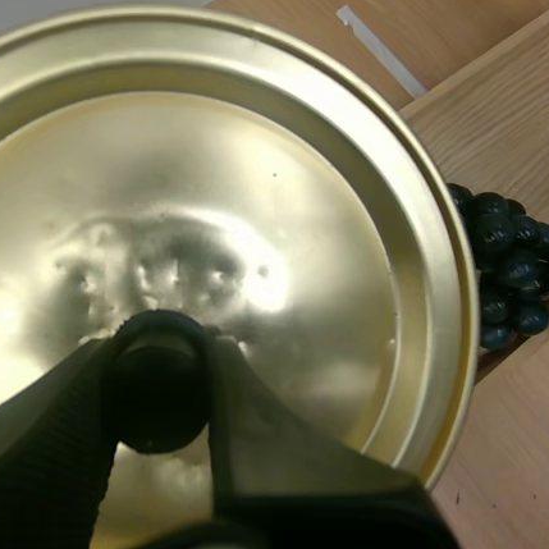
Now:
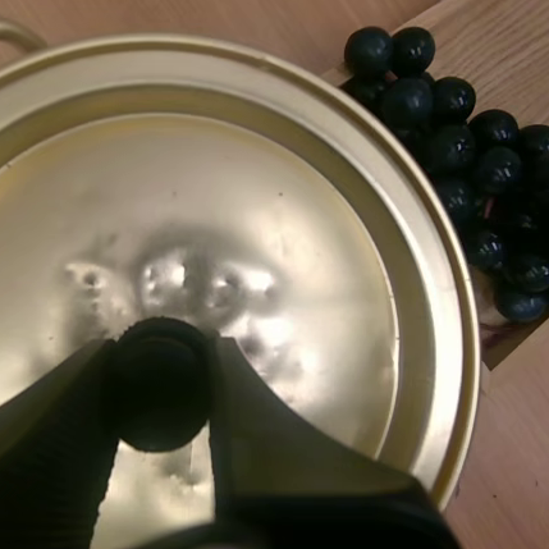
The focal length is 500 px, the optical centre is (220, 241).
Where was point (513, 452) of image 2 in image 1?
[509, 467]
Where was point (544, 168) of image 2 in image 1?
[481, 225]
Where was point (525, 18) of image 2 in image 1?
[487, 107]
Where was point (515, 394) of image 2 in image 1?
[506, 416]
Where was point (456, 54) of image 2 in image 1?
[428, 140]
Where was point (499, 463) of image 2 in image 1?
[496, 476]
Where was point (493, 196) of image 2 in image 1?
hidden
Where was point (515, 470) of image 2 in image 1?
[511, 483]
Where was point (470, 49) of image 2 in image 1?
[440, 135]
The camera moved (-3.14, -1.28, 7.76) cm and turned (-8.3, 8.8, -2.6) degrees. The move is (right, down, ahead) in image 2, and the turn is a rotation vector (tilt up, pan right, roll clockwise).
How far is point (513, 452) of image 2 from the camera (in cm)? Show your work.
Same point in image 1: (509, 467)
Lens distortion: small
Without the rotation = (509, 467) rotated by (8.3, -8.8, 2.6) degrees = (395, 382)
Disparity in x = 395 − 513 = -118 px
Pixels from centre = 395 − 220 = 175 px
Depth = (focal length × move right − pixels from centre × move ahead) ÷ disparity = (500 × (-3.14) − 175 × 7.76) ÷ (-118) = (-1570 − 1358) ÷ (-118) = -2928 ÷ (-118) = 24.8 cm
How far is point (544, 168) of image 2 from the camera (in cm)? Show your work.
Same point in image 1: (481, 225)
Lens distortion: small
Without the rotation = (481, 225) rotated by (8.3, -8.8, 2.6) degrees = (394, 165)
Disparity in x = 394 − 544 = -150 px
Pixels from centre = 394 − 220 = 174 px
Depth = (focal length × move right − pixels from centre × move ahead) ÷ disparity = (500 × (-3.14) − 174 × 7.76) ÷ (-150) = (-1570 − 1350.24) ÷ (-150) = -2920.24 ÷ (-150) = 19.5 cm
